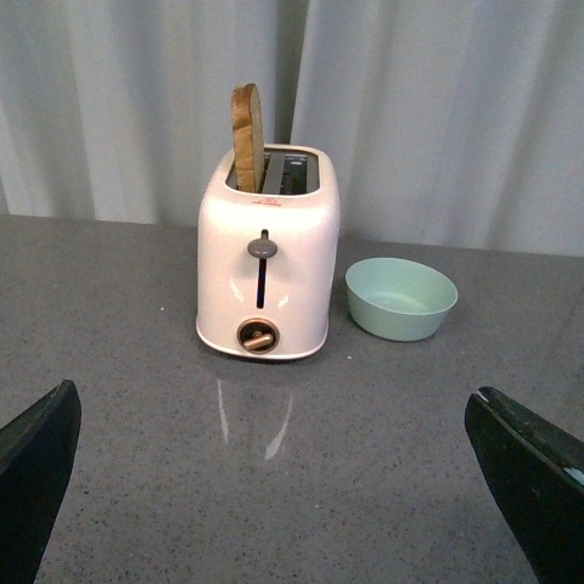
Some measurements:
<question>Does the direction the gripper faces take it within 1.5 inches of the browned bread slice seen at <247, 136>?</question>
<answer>yes</answer>
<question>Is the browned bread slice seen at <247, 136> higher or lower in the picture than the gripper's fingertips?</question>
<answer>higher</answer>
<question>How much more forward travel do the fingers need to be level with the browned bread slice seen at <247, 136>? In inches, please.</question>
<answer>15.0 inches</answer>
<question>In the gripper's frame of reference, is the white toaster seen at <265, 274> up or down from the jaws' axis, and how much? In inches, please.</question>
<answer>4.7 inches down</answer>
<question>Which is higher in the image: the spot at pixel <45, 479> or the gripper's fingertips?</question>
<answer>the gripper's fingertips</answer>
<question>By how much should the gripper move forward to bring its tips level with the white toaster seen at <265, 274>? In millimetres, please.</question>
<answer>293 millimetres</answer>
